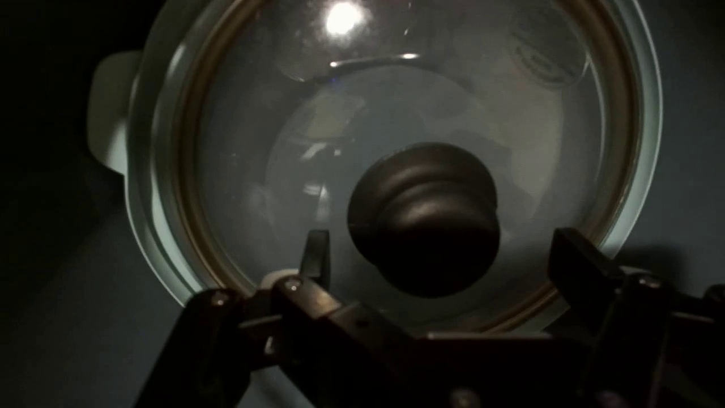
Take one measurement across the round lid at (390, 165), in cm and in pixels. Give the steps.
Physical span ≈ 18.7 cm
Edge pixels: (178, 165), (634, 165)
Span in the image = 634 - 178 = 456 px
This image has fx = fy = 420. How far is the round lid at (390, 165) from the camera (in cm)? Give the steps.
Distance from the camera = focal length * physical span / span in the image = 420 * 18.7 / 456 = 17.2 cm
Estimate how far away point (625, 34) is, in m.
0.16
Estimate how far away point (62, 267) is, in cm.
18.0
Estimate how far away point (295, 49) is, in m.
0.16
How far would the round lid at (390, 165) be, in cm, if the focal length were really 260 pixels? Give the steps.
Distance from the camera = focal length * physical span / span in the image = 260 * 18.7 / 456 = 10.7 cm
